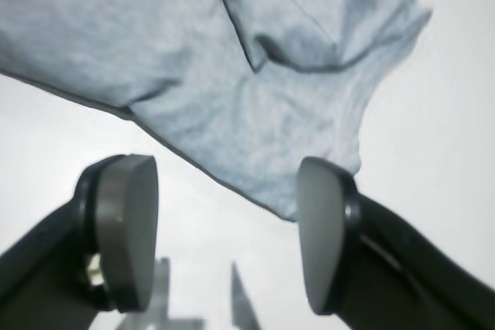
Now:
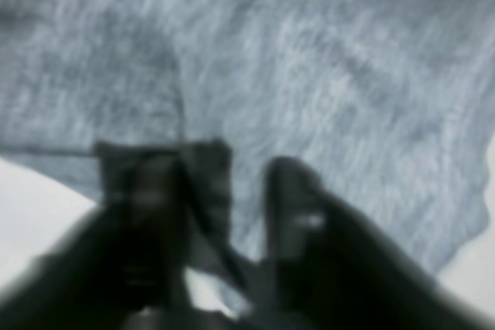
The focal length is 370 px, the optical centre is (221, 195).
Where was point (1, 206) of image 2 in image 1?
[163, 149]
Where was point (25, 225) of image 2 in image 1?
[171, 156]
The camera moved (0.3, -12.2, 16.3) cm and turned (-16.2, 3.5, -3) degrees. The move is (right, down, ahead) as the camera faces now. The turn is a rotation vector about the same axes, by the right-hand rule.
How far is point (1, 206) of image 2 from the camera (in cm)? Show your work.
Match in image 1: (163, 149)
Lens distortion: small
Corrected for the turn = (163, 149) rotated by (16.2, -3.5, 3) degrees = (139, 30)
Parallax in y = 30 - 206 = -176 px
Pixels from centre = 30 - 195 = -165 px
Depth = (focal length * move down - pixels from centre * move ahead) / parallax = (370 * (-12.2) - (-165) * 16.3) / (-176) = (-4514 - (-2689.5)) / (-176) = -1824.5 / (-176) = 10.4 cm
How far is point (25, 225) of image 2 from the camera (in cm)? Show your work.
Match in image 1: (171, 156)
Lens distortion: small
Corrected for the turn = (171, 156) rotated by (16.2, -3.5, 3) degrees = (148, 39)
Parallax in y = 39 - 225 = -186 px
Pixels from centre = 39 - 195 = -156 px
Depth = (focal length * move down - pixels from centre * move ahead) / parallax = (370 * (-12.2) - (-156) * 16.3) / (-186) = (-4514 - (-2542.8)) / (-186) = -1971.2 / (-186) = 10.6 cm
